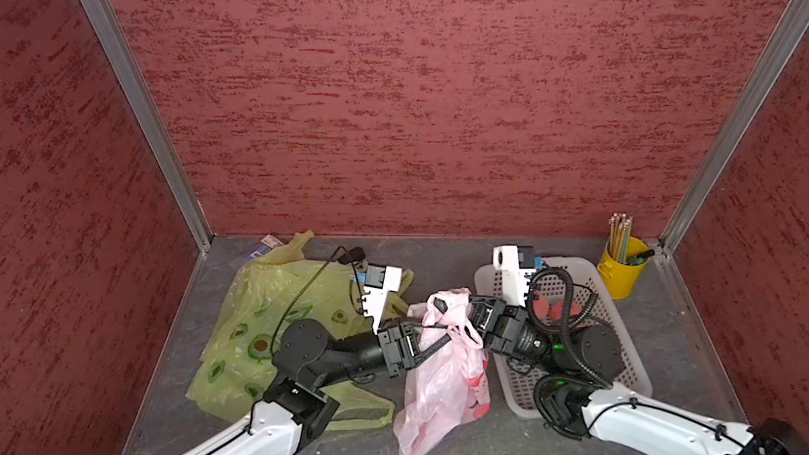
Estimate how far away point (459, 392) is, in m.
0.65
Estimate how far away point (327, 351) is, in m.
0.56
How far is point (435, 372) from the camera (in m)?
0.64
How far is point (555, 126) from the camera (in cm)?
101.3
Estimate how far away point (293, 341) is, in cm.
56.9
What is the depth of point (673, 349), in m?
1.04
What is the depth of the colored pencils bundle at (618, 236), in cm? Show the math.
Real size ≈ 10.7 cm
Opposite edges: (614, 261), (622, 212)
Size in pixels = √((622 − 614)² + (261 − 212)²) = 50 px
Focal length ≈ 490 px
Depth = focal length × real size ÷ size in pixels = 490 × 10.7 ÷ 50 = 104.9 cm
